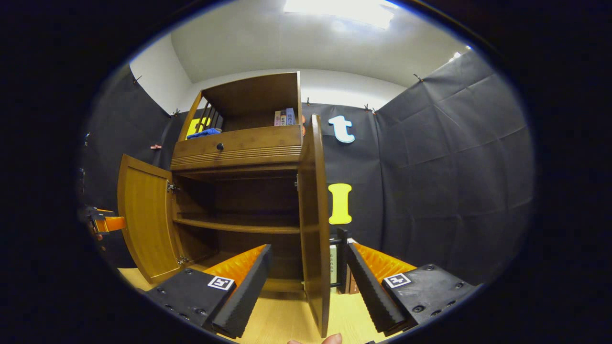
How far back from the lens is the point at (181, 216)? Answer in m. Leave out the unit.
0.444
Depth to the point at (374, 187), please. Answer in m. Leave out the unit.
1.071
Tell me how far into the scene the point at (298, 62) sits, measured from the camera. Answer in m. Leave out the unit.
1.680
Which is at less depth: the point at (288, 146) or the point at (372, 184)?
point at (288, 146)
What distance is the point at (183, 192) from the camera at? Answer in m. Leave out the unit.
0.486
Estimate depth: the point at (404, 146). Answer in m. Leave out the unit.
0.905
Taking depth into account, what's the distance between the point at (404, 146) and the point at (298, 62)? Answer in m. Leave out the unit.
1.997
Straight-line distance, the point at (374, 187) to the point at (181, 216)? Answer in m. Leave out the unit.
1.195
